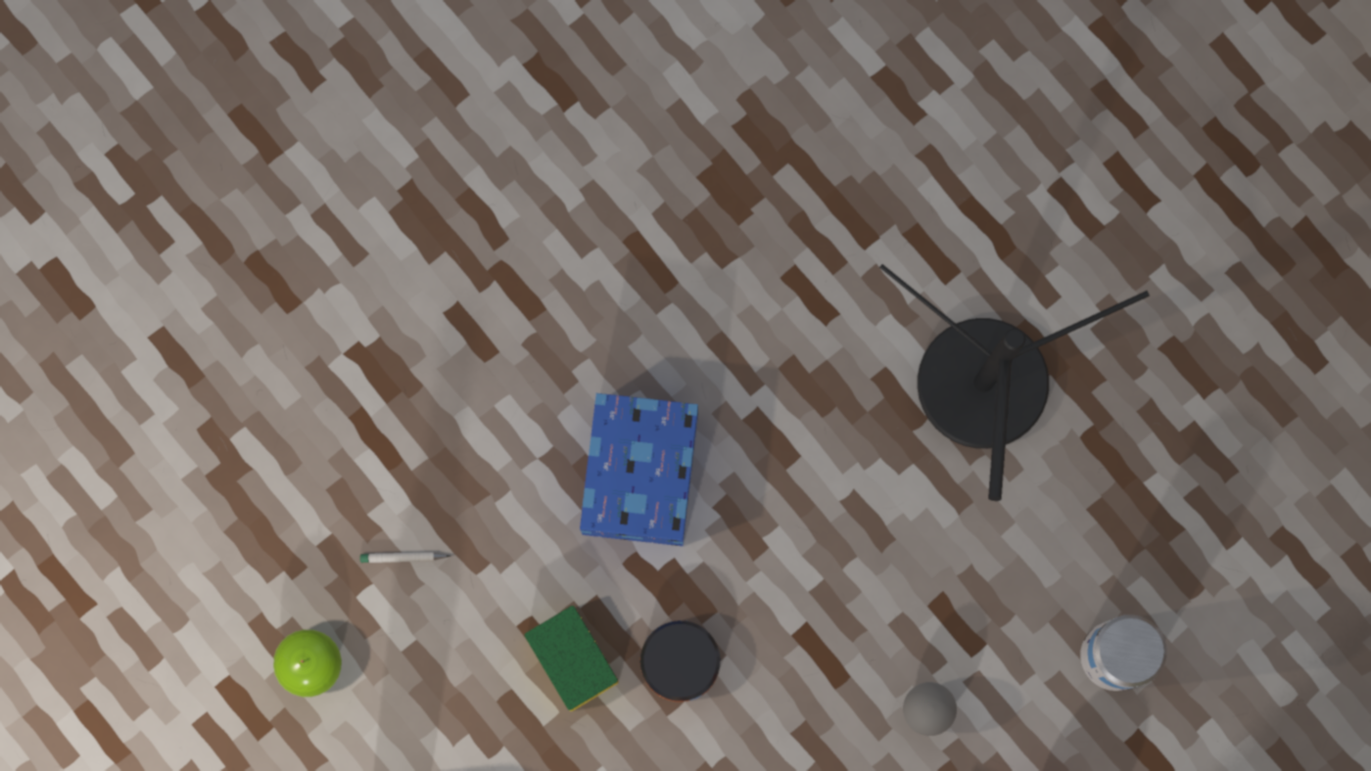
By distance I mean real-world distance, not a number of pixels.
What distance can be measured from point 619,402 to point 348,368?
1.013ft

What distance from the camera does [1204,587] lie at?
9.199 feet

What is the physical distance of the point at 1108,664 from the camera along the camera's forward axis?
2682mm

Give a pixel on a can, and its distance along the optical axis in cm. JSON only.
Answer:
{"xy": [680, 660], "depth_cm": 275.8}

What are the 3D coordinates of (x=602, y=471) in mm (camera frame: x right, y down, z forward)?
(-87, 90, 2754)

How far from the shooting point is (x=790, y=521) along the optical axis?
2.816m

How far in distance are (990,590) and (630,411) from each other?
0.433 metres

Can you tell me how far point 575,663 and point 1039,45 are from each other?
853 mm

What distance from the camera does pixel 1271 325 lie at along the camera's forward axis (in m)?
2.847

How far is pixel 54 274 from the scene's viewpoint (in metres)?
2.859

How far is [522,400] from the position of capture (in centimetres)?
283.6

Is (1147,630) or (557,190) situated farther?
(557,190)

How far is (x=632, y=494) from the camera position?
2.750m

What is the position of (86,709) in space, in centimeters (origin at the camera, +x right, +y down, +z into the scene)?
(-63.8, 34.6, 278.6)

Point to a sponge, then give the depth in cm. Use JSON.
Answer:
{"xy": [571, 658], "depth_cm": 275.6}

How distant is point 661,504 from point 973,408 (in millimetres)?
358

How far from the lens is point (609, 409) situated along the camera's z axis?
2.764m
